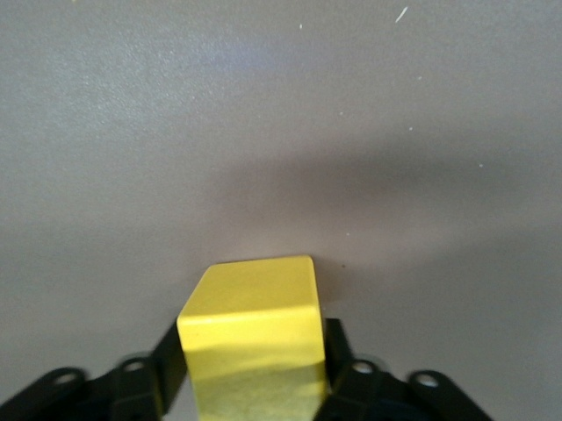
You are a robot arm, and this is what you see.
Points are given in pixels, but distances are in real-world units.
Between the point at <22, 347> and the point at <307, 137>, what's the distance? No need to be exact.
0.18 m
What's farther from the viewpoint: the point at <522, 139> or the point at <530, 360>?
The point at <530, 360>
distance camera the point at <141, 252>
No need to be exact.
0.16 m
